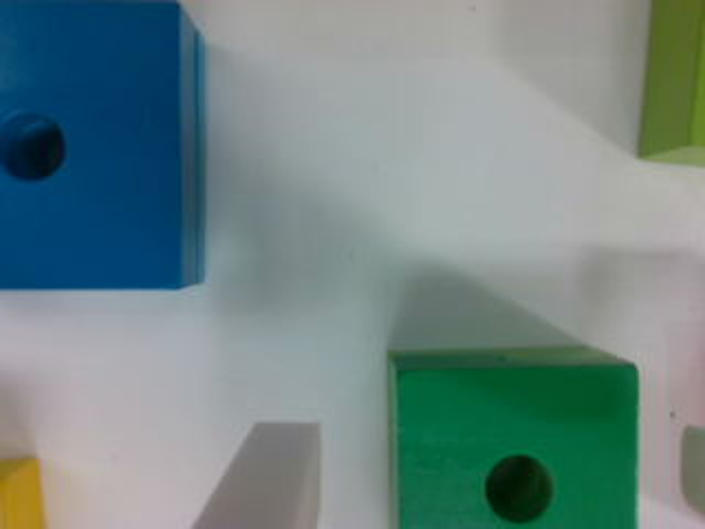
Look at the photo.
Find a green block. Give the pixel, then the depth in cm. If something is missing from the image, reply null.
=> (512, 439), 17 cm
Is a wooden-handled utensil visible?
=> no
